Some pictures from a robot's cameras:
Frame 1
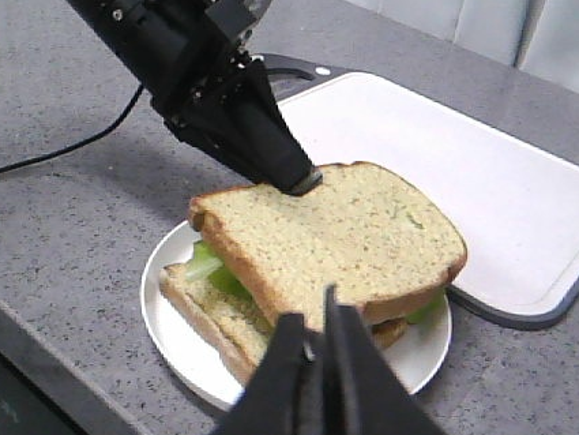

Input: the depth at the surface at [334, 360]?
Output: 9.5 centimetres
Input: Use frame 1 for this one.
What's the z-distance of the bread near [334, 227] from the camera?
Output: 38.1 centimetres
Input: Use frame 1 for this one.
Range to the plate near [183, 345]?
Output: 37.7 centimetres
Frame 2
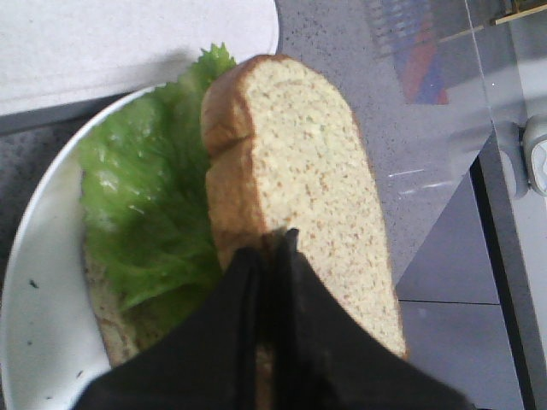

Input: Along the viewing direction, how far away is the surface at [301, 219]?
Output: 14.3 centimetres
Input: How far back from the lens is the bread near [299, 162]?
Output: 15.0 centimetres
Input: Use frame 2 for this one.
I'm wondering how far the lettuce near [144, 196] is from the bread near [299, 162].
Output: 5.4 centimetres
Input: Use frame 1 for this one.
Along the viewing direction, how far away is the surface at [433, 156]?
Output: 58.1 centimetres
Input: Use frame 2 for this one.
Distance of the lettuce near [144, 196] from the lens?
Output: 14.0 centimetres
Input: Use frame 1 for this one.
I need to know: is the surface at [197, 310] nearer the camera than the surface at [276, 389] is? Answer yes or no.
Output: no
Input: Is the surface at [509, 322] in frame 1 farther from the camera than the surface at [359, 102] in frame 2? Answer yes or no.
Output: yes
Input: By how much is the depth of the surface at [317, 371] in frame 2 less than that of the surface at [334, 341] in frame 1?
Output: 3.5 centimetres
